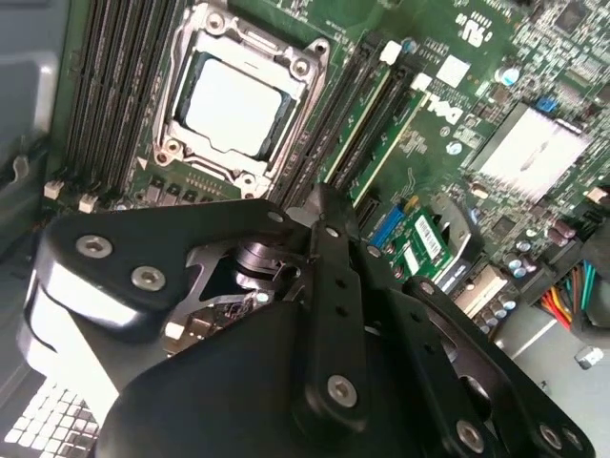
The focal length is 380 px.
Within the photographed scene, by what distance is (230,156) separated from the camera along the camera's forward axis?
0.703 ft

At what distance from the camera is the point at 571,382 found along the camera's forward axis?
0.220m

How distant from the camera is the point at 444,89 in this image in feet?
0.656

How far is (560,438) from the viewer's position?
0.081 meters

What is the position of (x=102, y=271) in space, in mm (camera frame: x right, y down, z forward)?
(-38, 9, 71)

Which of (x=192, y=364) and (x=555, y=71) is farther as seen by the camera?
(x=555, y=71)

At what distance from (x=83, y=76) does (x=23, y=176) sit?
67mm

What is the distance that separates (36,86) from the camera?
0.194 m

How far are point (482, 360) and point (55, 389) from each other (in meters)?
0.219

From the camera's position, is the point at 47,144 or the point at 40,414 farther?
the point at 47,144

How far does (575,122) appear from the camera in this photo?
0.207 meters

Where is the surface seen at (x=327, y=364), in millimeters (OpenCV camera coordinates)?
(4, 25, 69)

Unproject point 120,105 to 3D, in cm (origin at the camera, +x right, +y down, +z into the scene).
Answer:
(-10.0, -6.6, 20.4)

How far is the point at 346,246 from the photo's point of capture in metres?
0.124

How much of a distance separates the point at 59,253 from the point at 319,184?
11.1cm

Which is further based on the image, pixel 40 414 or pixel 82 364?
pixel 40 414

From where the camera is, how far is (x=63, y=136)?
0.217 meters

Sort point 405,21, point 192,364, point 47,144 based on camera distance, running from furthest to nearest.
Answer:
point 47,144
point 405,21
point 192,364

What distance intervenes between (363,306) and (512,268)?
183mm

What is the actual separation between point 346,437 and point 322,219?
83mm

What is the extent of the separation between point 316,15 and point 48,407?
0.802 ft

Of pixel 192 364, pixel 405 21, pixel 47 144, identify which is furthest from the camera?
pixel 47 144

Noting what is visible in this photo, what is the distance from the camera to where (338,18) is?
0.603ft
